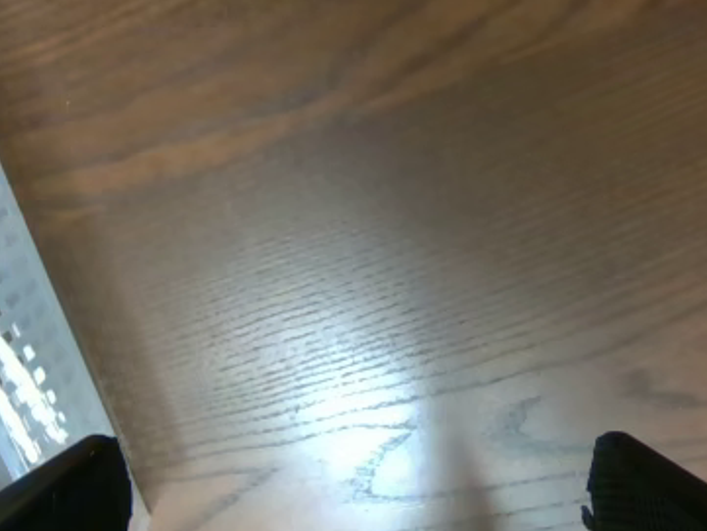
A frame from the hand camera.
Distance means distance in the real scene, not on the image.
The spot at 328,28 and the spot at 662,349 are 24.5 cm apart.
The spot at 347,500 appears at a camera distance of 39.2 cm.
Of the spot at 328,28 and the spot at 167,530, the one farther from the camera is the spot at 167,530.
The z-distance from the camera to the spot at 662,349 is 34.7 cm.
